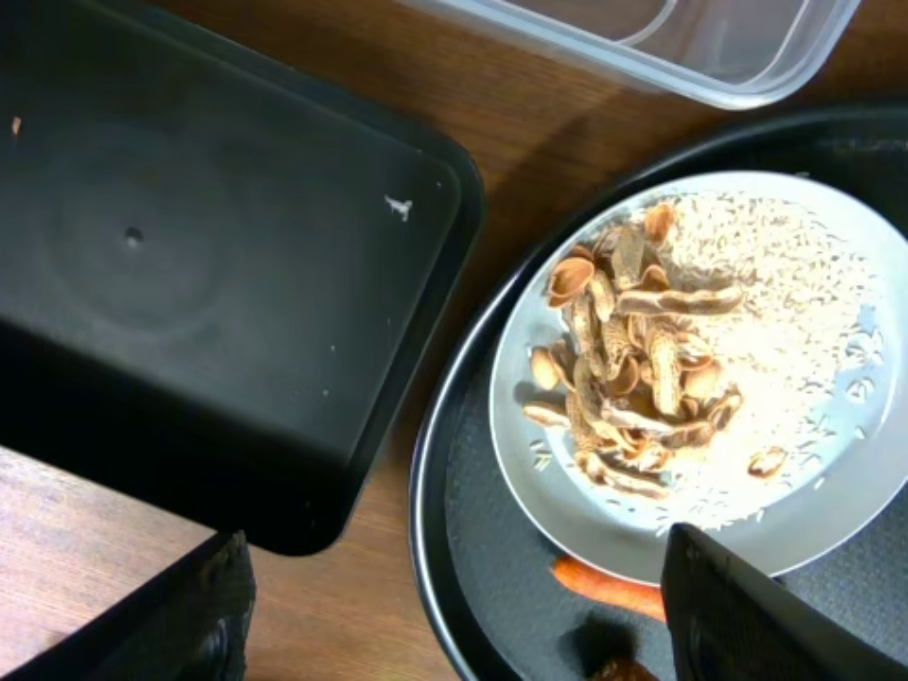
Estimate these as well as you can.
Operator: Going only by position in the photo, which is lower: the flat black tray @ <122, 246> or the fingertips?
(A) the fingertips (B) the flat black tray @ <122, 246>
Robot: (A) the fingertips
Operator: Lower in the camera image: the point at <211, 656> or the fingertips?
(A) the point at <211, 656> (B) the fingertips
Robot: (A) the point at <211, 656>
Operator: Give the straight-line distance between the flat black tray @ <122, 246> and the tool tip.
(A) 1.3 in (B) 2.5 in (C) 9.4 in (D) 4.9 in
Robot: (C) 9.4 in
